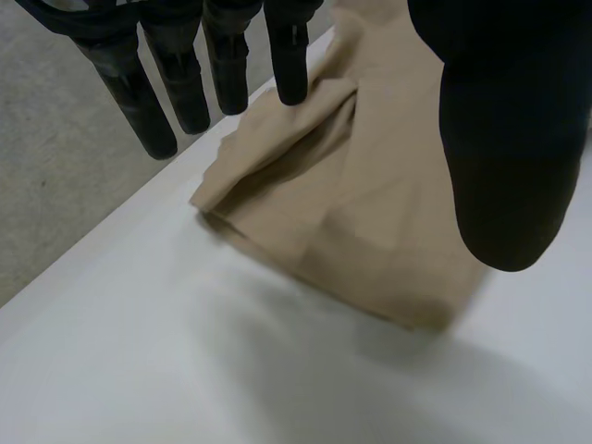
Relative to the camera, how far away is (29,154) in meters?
0.542

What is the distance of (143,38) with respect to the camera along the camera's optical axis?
2.028 feet

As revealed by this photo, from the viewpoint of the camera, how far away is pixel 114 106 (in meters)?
0.600

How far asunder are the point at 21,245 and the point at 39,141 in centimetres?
16.3

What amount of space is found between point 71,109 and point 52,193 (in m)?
0.136

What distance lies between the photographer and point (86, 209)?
0.600 metres

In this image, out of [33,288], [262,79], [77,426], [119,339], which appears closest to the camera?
[77,426]

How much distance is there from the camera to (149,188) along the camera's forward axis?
601 mm

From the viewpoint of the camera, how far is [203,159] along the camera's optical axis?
0.576 m

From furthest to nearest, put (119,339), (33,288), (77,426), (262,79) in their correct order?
(262,79)
(33,288)
(119,339)
(77,426)

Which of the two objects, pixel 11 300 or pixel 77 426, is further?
pixel 11 300

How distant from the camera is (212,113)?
70.1cm

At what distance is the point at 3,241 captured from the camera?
0.540 meters

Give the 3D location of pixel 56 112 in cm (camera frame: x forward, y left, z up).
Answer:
(55.4, 37.0, 17.4)

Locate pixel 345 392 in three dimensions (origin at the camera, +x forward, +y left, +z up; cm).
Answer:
(21.1, -2.8, -9.8)

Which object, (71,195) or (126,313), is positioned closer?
(126,313)

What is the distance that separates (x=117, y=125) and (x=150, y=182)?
0.108m

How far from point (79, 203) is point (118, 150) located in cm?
10.9

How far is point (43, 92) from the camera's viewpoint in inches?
21.26

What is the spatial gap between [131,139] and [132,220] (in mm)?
200

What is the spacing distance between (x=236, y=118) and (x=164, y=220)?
0.952ft

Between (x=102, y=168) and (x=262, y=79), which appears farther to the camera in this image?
(x=262, y=79)

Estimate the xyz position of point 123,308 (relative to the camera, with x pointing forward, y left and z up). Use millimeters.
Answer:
(321, 154, -74)
